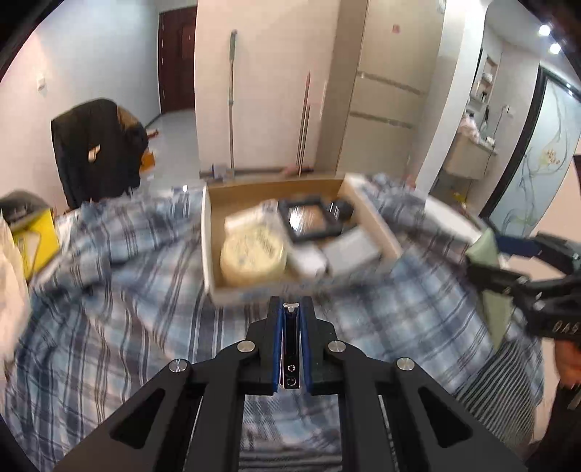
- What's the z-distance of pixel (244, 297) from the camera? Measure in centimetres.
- Around 22.6 cm.
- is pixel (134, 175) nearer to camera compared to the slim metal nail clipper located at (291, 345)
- No.
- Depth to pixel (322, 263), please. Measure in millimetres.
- Around 273 mm.
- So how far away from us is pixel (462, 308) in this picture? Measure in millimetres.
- Around 257 mm.
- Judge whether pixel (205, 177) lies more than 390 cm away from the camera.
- No.
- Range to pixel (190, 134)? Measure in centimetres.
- Around 239.8 cm.
